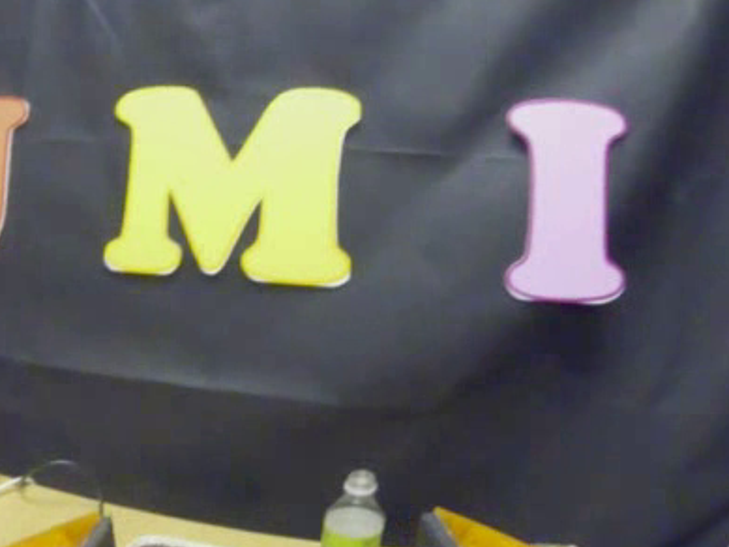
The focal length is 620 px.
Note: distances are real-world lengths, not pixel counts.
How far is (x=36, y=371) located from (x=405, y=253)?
0.578 metres

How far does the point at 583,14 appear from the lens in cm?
75.2

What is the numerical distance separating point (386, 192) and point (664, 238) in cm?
40.0

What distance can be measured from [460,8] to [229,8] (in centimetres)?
33.3

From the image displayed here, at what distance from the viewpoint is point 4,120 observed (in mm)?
756

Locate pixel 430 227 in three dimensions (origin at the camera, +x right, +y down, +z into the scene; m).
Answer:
(0.089, -0.069, 0.798)

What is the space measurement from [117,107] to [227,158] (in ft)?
0.627

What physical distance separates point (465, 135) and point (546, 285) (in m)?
0.251

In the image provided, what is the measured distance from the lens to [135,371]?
799 mm

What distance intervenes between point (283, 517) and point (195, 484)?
0.483ft

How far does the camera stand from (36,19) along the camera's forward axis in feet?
2.437

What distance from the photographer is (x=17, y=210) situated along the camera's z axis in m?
0.775

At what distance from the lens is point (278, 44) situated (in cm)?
79.3

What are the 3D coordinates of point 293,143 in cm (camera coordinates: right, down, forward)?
(-9.4, -20.4, 80.5)

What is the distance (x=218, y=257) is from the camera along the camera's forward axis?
0.807 m

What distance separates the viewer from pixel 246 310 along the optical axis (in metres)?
0.810

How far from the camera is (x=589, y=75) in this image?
29.94 inches

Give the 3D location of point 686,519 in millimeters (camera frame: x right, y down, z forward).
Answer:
(552, 442, 810)
